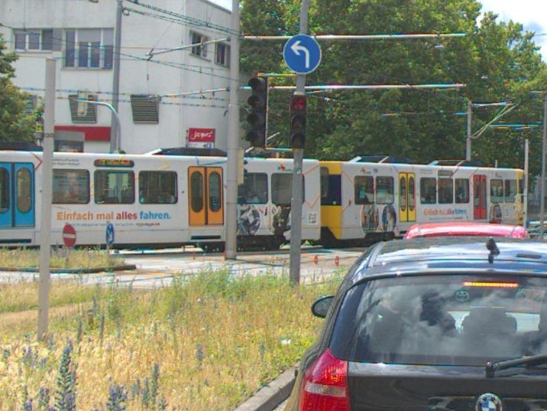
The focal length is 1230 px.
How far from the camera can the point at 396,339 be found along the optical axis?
16.8 feet

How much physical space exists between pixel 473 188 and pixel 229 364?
4923cm

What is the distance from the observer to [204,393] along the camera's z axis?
9055 mm

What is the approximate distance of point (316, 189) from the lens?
1925 inches

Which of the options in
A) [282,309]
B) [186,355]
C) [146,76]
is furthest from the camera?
[146,76]

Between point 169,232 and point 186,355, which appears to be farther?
point 169,232

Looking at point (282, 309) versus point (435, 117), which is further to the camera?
point (435, 117)

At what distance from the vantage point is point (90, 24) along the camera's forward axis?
71.8 metres

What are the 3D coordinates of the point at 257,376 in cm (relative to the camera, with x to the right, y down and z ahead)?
(-13, 138, 1058)

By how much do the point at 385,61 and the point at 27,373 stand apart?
2670 inches

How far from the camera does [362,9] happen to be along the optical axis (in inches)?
2856

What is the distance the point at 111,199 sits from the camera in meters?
46.7

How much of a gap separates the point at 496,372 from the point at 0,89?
61713 millimetres

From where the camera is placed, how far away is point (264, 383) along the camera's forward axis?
409 inches

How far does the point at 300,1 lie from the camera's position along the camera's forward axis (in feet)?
260

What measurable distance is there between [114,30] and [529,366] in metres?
68.3

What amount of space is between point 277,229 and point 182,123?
23.0 m

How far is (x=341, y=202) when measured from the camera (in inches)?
1983

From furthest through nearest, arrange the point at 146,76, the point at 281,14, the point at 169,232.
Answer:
the point at 281,14, the point at 146,76, the point at 169,232

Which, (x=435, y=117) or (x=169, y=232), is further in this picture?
(x=435, y=117)

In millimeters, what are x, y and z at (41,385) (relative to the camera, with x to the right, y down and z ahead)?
(-1736, 1298, 9651)

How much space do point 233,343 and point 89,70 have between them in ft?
200

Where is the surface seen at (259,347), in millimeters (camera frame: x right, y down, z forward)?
(-133, 1323, 12223)
